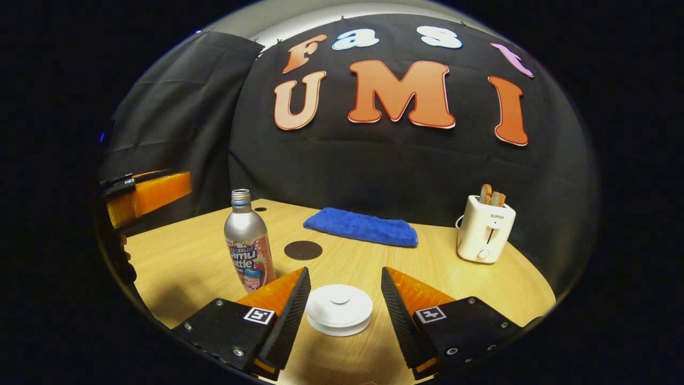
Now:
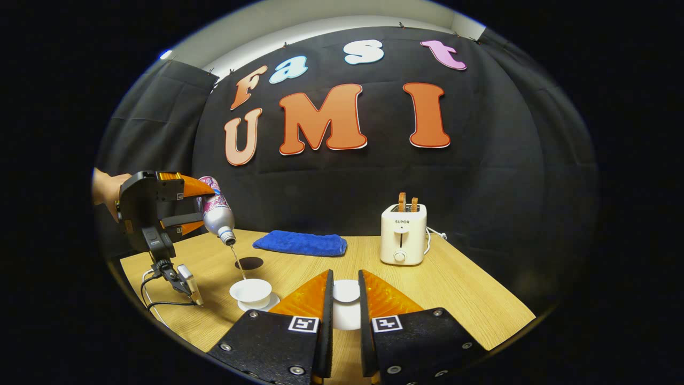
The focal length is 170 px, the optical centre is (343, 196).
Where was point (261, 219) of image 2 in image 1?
[311, 193]
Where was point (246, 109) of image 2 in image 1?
[303, 72]
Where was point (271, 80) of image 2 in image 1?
[334, 47]
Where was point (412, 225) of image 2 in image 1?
[504, 221]
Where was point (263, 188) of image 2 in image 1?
[320, 158]
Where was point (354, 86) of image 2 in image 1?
[439, 65]
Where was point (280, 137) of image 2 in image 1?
[350, 102]
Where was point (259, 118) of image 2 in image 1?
[322, 81]
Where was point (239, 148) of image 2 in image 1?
[293, 112]
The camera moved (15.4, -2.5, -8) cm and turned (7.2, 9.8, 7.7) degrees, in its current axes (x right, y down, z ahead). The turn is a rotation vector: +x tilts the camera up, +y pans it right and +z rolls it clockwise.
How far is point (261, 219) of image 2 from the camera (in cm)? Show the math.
Match in image 1: (311, 193)
Lens distortion: too large to triangulate
Depth: about 76.3 cm
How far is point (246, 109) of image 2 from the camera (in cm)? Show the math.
Match in image 1: (303, 72)
Lens distortion: too large to triangulate
Depth: about 71.7 cm
